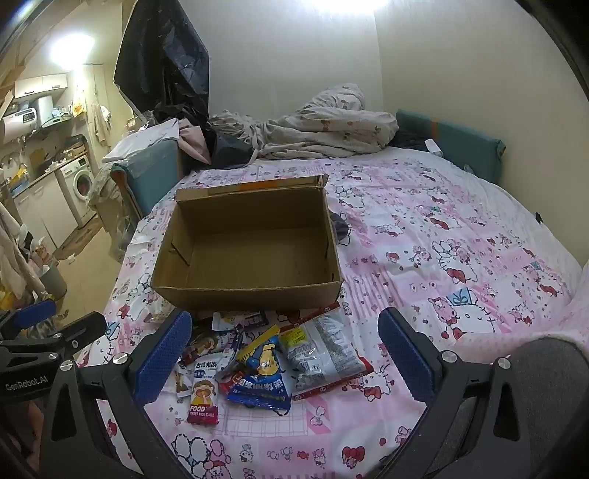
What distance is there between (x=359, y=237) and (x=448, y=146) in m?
0.978

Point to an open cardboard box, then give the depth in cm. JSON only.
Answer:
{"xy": [243, 291], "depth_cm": 29.2}

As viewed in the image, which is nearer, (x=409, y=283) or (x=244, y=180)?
(x=409, y=283)

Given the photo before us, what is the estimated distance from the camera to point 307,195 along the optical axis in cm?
39.6

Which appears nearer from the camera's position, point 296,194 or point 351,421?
point 351,421

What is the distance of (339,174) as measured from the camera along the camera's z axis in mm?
798

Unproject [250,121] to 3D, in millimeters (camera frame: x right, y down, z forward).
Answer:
(-234, -845, 1372)

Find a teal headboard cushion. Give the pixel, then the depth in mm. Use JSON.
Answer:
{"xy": [468, 147], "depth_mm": 769}

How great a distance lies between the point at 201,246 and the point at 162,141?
0.717 m

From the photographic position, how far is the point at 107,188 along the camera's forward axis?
0.735m

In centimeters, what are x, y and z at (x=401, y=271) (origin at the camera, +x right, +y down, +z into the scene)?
(21.5, 4.8, 38.0)

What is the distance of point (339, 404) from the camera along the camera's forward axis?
0.717 feet

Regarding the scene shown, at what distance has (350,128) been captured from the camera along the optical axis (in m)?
0.982

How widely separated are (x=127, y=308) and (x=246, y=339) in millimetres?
265

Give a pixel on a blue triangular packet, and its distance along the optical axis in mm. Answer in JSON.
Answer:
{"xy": [263, 376], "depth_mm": 230}

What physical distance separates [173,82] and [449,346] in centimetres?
152.2

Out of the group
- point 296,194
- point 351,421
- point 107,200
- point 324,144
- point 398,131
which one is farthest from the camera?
point 398,131

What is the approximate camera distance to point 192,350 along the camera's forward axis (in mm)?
291

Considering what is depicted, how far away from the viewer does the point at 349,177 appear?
0.756 metres

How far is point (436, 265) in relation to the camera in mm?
375
